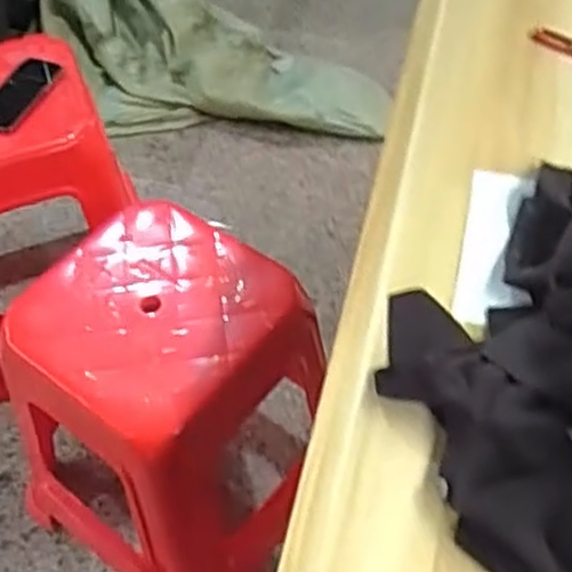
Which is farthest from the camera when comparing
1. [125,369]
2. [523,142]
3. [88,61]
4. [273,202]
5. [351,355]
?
[88,61]

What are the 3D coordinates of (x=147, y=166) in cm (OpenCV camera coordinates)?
(-31.0, -26.9, 185.5)

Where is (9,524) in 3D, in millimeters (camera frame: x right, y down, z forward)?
(-456, 394, 1372)

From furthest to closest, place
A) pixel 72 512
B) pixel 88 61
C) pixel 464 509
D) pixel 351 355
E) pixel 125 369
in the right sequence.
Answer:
pixel 88 61 → pixel 72 512 → pixel 125 369 → pixel 351 355 → pixel 464 509

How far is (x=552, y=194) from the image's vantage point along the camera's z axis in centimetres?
80.4

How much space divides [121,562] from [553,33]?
965mm

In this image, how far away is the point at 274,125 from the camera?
6.445 feet

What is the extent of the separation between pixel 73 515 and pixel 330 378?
0.729 meters

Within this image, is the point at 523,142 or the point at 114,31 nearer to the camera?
the point at 523,142

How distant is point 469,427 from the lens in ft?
2.076

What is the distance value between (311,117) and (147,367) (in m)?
1.088

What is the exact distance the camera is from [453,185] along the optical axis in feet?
2.778

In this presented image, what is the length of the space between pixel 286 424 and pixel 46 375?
591mm

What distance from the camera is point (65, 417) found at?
40.51 inches

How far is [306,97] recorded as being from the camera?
1.970 metres

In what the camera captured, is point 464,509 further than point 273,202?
No

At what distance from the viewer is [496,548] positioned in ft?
1.985

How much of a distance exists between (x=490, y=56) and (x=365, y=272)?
1.193 ft

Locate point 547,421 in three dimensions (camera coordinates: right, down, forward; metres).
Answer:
(0.187, 0.097, 0.618)

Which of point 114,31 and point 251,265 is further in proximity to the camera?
point 114,31

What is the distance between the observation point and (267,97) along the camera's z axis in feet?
6.517

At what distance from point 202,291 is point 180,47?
1.150 m

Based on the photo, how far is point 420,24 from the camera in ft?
3.241
